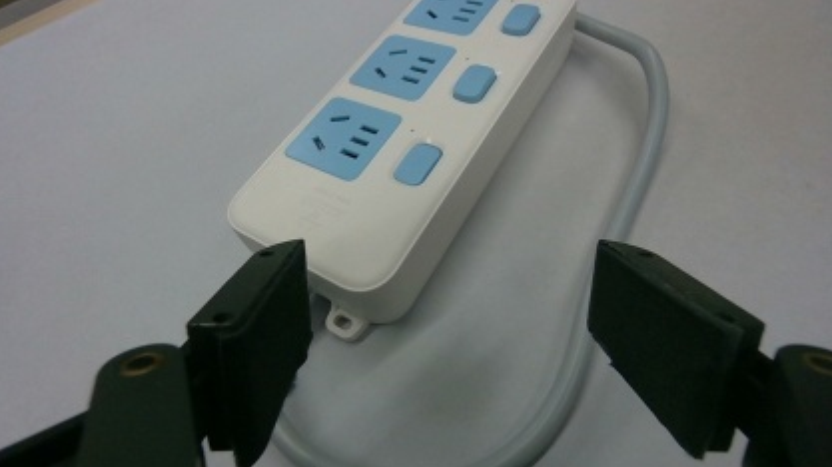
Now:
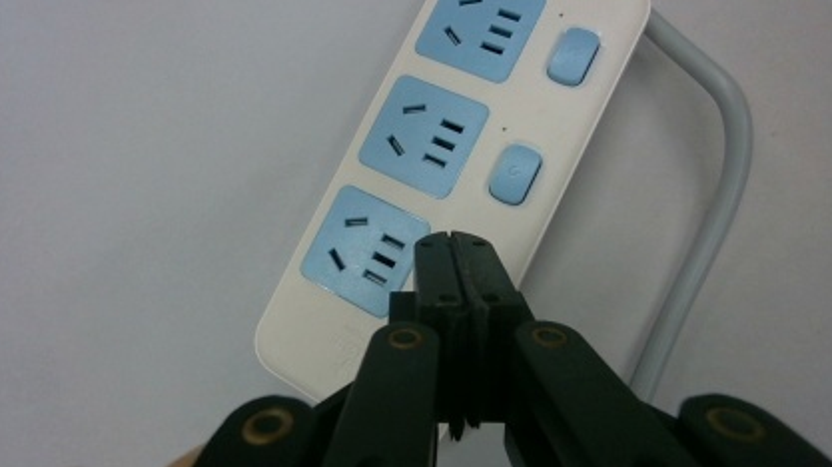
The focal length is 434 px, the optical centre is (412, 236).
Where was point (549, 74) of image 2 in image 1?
[503, 30]
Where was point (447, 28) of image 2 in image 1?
[428, 11]
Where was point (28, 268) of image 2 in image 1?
[28, 203]
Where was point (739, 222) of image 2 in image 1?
[671, 150]
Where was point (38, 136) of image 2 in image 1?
[81, 112]
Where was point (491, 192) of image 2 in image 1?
[455, 96]
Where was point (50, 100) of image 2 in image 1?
[101, 90]
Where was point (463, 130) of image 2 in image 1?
[435, 62]
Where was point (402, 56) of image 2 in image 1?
[392, 26]
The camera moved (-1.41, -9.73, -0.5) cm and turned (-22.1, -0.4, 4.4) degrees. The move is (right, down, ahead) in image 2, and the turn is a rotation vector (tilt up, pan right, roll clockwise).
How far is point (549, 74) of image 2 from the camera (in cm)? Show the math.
Match in image 1: (503, 30)
Lens distortion: small
Without the rotation = (503, 30) rotated by (22.1, 0.4, -4.4) degrees = (508, -248)
Shift in y = -248 - 74 = -322 px
Pixels from centre = -248 - 236 = -484 px
Depth = (focal length × move down - pixels from centre × move ahead) / shift = (434 × (-9.73) - (-484) × (-0.5)) / (-322) = (-4222.82 - 242) / (-322) = -4464.82 / (-322) = 13.9 cm
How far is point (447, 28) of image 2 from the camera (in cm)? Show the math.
Match in image 1: (428, 11)
Lens distortion: small
Without the rotation = (428, 11) rotated by (22.1, 0.4, -4.4) degrees = (406, -273)
Shift in y = -273 - 28 = -301 px
Pixels from centre = -273 - 236 = -509 px
Depth = (focal length × move down - pixels from centre × move ahead) / shift = (434 × (-9.73) - (-509) × (-0.5)) / (-301) = (-4222.82 - 254.5) / (-301) = -4477.32 / (-301) = 14.9 cm
